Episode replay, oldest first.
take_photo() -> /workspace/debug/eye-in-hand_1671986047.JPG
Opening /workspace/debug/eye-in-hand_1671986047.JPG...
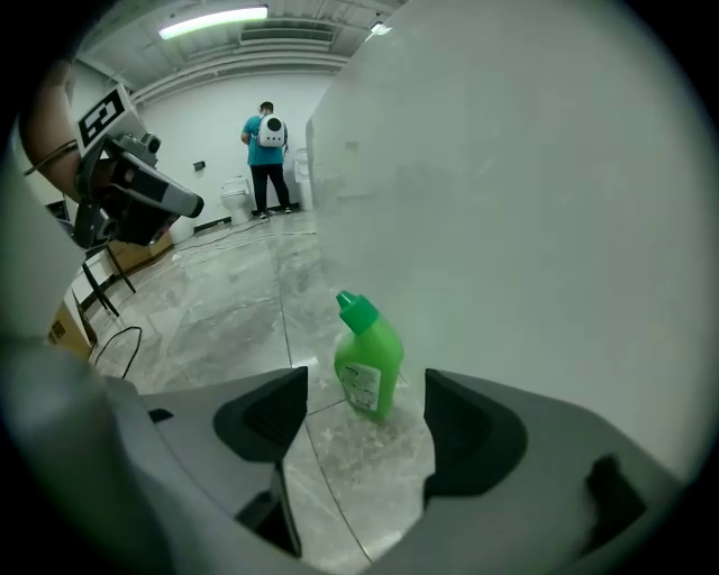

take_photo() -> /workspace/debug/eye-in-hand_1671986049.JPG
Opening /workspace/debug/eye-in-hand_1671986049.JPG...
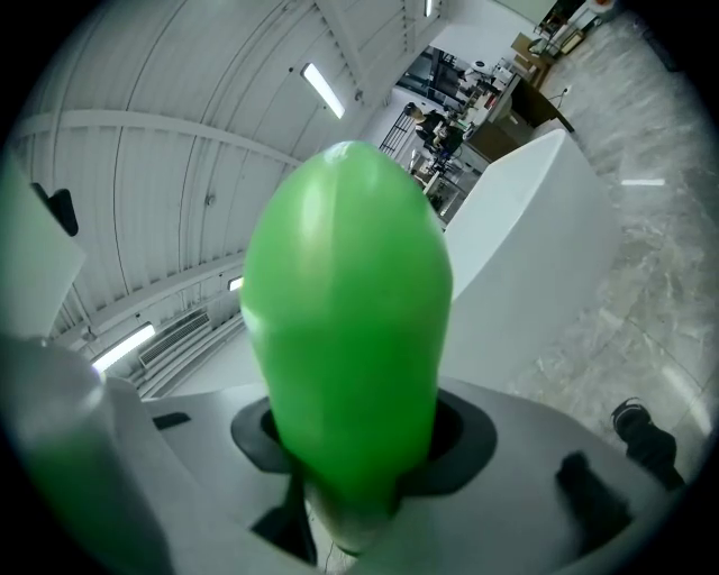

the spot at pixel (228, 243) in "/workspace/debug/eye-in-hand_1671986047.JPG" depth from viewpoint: 122.4 cm
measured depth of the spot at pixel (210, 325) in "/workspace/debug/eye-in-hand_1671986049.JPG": 230.5 cm
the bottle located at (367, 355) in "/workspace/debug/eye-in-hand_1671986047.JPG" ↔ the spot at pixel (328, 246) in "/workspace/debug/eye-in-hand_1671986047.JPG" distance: 48.5 cm
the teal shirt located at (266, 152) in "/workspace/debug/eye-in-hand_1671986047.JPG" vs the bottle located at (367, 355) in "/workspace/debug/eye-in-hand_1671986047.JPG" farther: The teal shirt
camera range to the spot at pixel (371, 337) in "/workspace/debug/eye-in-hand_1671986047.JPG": 15.4 cm
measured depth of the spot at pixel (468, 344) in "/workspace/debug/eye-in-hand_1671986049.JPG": 59.8 cm
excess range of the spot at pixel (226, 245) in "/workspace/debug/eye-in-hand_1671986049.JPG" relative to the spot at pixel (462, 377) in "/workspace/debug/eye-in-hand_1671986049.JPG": 152.7 cm
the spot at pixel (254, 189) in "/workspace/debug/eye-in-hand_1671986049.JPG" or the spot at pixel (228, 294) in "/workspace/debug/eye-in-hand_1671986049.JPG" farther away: The spot at pixel (228, 294) in "/workspace/debug/eye-in-hand_1671986049.JPG"
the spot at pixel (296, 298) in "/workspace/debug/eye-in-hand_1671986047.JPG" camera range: 55.4 cm
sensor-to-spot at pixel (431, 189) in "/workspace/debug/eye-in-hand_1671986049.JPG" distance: 296.5 cm
